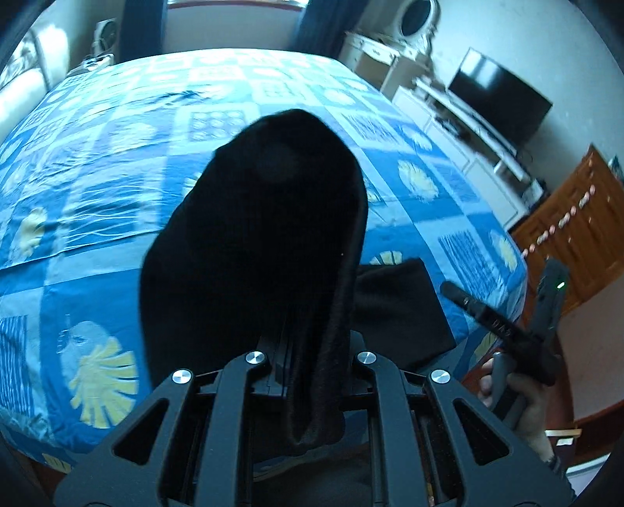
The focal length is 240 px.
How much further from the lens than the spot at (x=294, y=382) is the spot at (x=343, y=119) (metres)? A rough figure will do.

0.56 m

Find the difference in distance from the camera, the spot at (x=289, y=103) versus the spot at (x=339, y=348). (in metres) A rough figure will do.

0.52 m

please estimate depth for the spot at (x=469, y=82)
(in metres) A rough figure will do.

1.21 m

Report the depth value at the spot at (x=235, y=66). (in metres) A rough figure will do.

0.75 m

